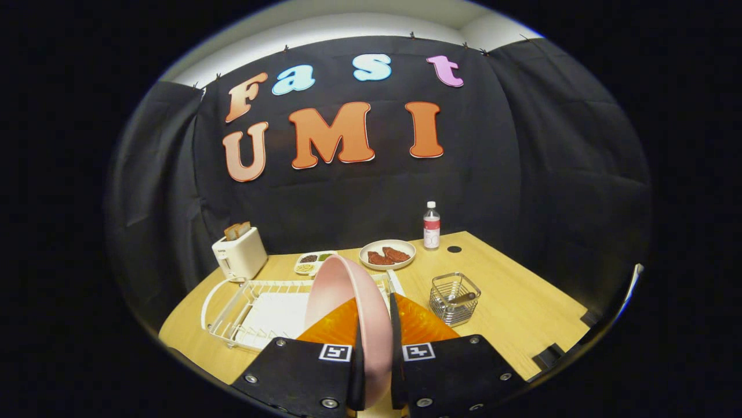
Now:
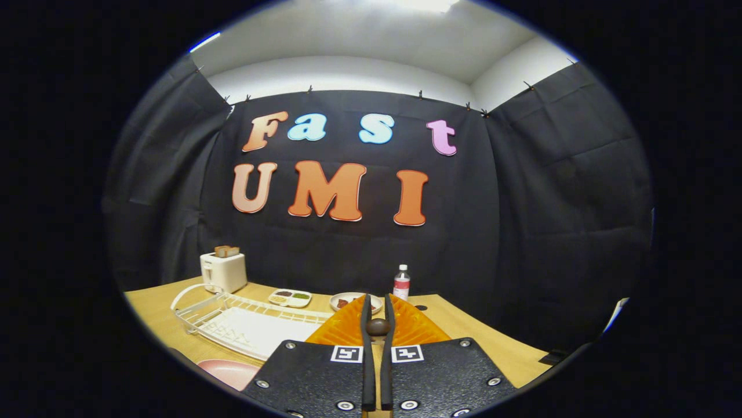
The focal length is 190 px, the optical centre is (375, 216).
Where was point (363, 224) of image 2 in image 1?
[378, 163]
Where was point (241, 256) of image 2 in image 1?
[254, 231]
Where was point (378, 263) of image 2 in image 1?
[403, 203]
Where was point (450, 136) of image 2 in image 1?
[454, 69]
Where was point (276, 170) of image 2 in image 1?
[268, 128]
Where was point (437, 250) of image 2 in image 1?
[461, 185]
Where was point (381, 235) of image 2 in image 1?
[400, 172]
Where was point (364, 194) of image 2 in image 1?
[372, 130]
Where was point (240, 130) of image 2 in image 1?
[219, 105]
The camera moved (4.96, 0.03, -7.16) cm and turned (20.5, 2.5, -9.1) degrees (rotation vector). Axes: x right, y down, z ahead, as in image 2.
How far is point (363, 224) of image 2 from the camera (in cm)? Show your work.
In image 1: (378, 163)
Lens distortion: too large to triangulate
Estimated depth ≈ 85.4 cm
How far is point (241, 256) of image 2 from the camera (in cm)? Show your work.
In image 1: (254, 231)
Lens distortion: too large to triangulate
Estimated depth ≈ 60.7 cm
